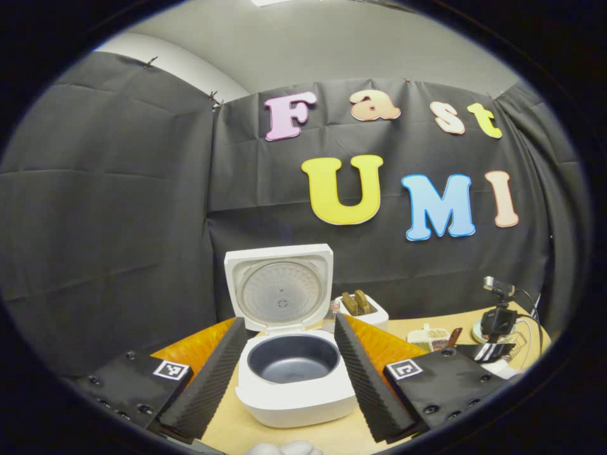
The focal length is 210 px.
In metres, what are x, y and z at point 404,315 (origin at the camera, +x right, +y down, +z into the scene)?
(0.479, 0.458, 0.780)

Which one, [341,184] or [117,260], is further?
[341,184]

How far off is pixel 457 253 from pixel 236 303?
0.913 m

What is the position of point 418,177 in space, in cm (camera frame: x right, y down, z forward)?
(50.3, -24.8, 75.7)

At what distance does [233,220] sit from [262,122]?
2.013ft

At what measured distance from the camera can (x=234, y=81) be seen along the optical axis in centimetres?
186.8

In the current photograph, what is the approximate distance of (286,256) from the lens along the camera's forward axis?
0.442 metres

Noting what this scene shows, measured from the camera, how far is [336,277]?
2.791ft

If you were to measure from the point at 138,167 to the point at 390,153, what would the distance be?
1081 millimetres

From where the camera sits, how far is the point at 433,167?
0.742 meters

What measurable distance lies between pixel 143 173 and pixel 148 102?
429 millimetres

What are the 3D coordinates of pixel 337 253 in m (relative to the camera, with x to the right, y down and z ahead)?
(0.149, 0.127, 0.850)

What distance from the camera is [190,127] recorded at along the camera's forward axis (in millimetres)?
845

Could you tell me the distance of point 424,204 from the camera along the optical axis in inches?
29.67

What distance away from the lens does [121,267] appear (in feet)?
1.628

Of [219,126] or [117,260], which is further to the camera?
[219,126]

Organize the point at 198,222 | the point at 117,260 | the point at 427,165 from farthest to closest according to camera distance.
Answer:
1. the point at 198,222
2. the point at 427,165
3. the point at 117,260

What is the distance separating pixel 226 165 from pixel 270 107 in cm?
44.9

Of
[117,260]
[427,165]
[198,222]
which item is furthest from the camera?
[198,222]

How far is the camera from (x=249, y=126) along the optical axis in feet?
3.109

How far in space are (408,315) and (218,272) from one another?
38.21 inches

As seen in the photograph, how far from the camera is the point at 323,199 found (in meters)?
0.858

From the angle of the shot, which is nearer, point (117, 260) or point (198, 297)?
point (117, 260)
